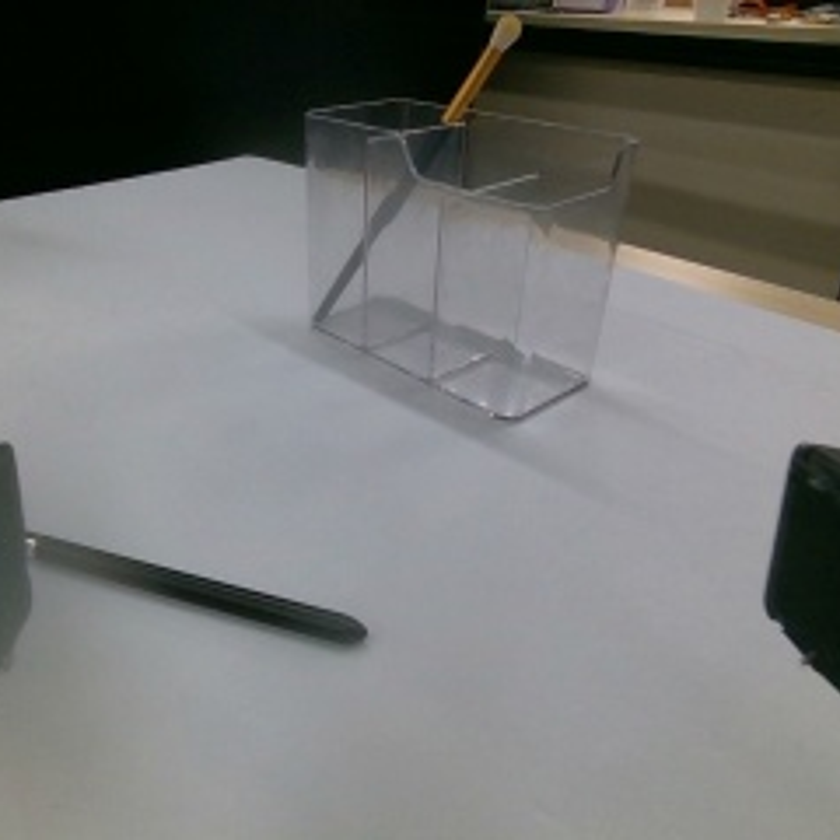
1. Which has the lower depth value, the gold-handled makeup brush located at column 467, row 96 or the organizer located at column 463, row 215? Reply in plain English.
In the comparison between the gold-handled makeup brush located at column 467, row 96 and the organizer located at column 463, row 215, the closer to the camera is the organizer.
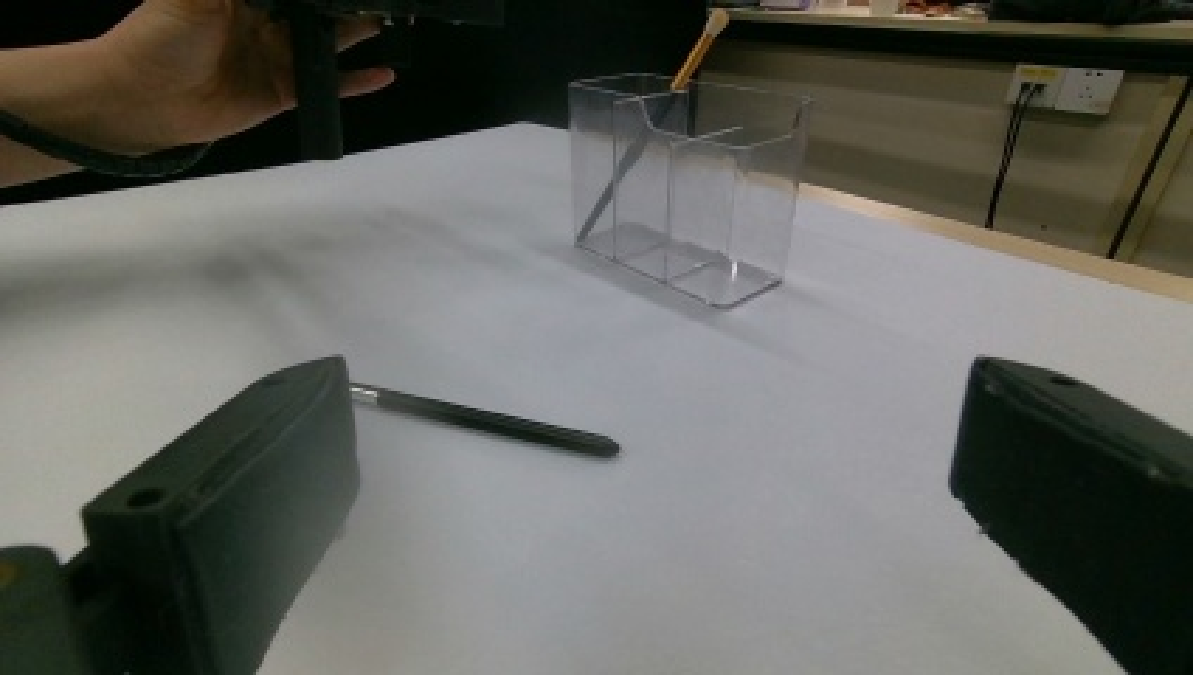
2. Which has the lower depth value, the gold-handled makeup brush located at column 702, row 43 or the organizer located at column 690, row 153? Reply in plain English.
In the comparison between the gold-handled makeup brush located at column 702, row 43 and the organizer located at column 690, row 153, the closer to the camera is the organizer.
